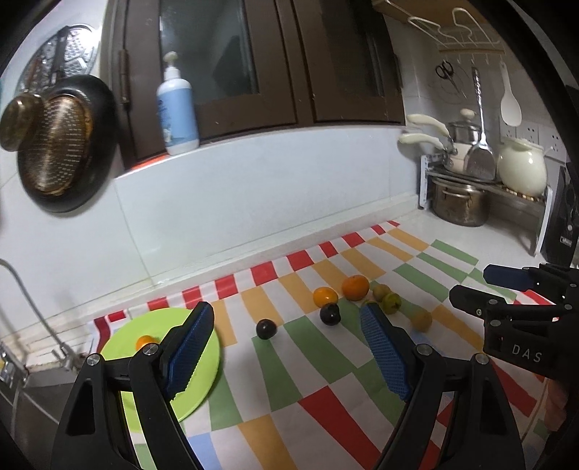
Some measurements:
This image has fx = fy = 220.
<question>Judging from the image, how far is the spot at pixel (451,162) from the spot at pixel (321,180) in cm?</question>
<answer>About 38 centimeters apart.</answer>
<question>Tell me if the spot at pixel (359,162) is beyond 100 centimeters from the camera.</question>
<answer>no</answer>
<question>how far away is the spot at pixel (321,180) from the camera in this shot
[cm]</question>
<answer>Depth: 43 centimeters.</answer>
